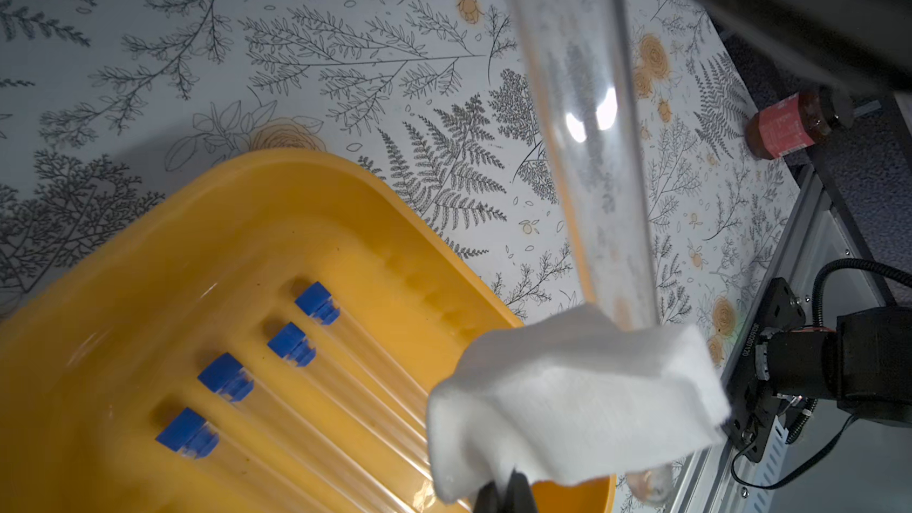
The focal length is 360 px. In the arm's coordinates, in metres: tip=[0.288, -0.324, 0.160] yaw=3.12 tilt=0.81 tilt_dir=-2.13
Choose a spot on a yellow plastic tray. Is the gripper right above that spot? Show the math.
Yellow plastic tray: pixel (116, 298)
Going straight down, the gripper lands at: (390, 421)
Gap right in the image ≈ -0.107 m
Gap up in the image ≈ 0.052 m
Image right, in the arm's axes = (cos(yaw), sin(yaw)) = (cos(3.12), sin(3.12)) = (-1.000, 0.022)
Image up, in the arm's axes = (-sin(yaw), cos(yaw)) = (-0.022, -1.000)
Move = gap right * image right + gap up * image up = -0.107 * (-1.000, 0.022) + 0.052 * (-0.022, -1.000) = (0.106, -0.054) m
Goal = tip + move = (0.288, -0.324) + (0.106, -0.054) = (0.394, -0.378) m
Distance to move = sqrt(0.106^2 + (-0.054)^2) = 0.119 m
Lined up (within 0.02 m)? 0.119 >= 0.02, so no
